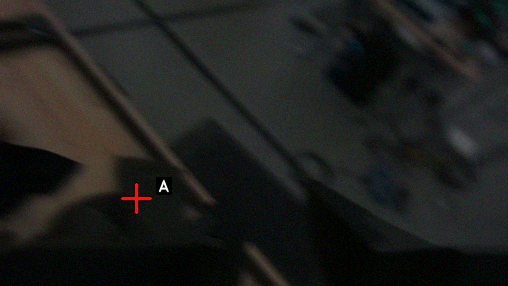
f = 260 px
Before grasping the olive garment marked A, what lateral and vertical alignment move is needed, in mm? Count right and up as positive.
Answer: (-218, -188)
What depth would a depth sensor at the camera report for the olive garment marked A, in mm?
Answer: 446
